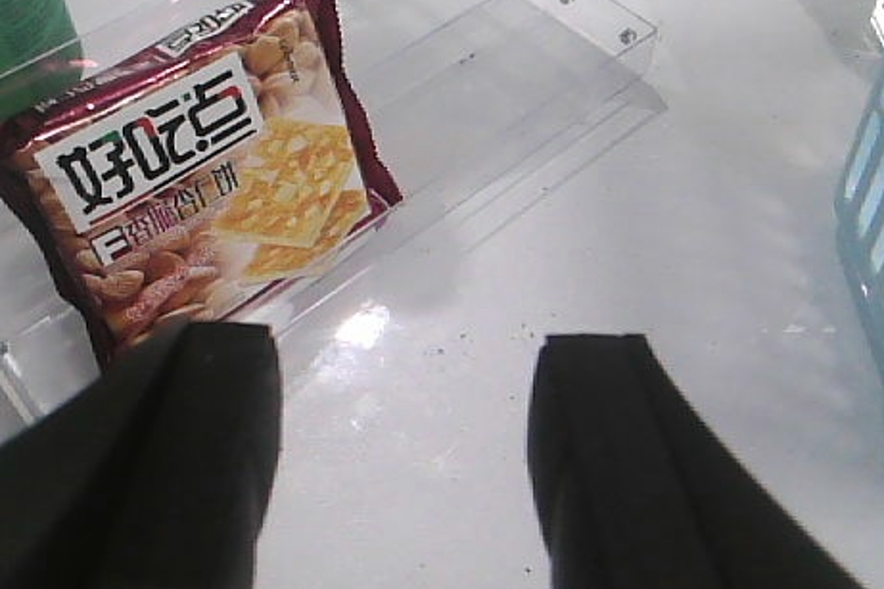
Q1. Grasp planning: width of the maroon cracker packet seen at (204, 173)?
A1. Somewhere near 138 millimetres.

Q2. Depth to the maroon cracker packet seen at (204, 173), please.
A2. 355 millimetres, roughly.

